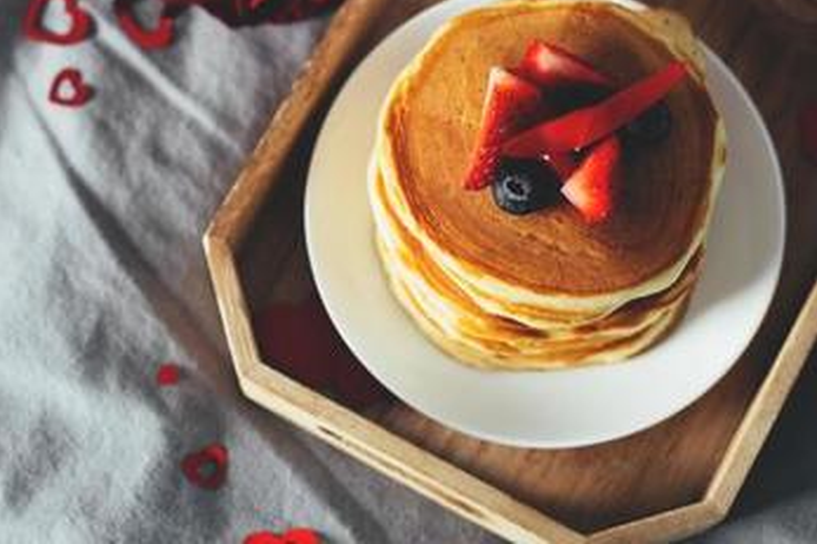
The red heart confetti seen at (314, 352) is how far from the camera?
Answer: about 800mm
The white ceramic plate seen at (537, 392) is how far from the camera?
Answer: about 773mm
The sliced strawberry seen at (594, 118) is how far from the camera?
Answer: about 722mm
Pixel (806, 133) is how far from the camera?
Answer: about 815mm
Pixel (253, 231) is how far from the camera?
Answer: about 808mm
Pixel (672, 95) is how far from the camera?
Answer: about 749mm
